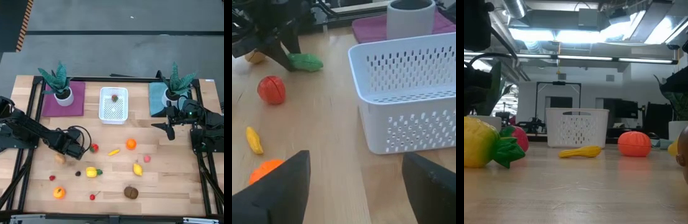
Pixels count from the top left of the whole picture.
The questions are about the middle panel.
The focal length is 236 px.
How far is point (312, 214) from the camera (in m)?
0.247
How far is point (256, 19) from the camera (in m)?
0.411
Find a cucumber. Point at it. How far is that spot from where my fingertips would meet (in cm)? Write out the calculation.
Where the fingertips would meet: at (356, 168), depth ≈ 10.9 cm
Cucumber: at (303, 61), depth ≈ 46.7 cm
Ahead = object depth − fingertip depth = 46.7 − 10.9 = 35.8 cm
Right of the fingertips ≈ -7.0 cm
Down from the fingertips ≈ -15.2 cm
Distance = √(ahead² + right² + down²) = √(35.8² + (-7.0)² + (-15.2)²) = 39.5 cm
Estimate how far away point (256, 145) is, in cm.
31.6
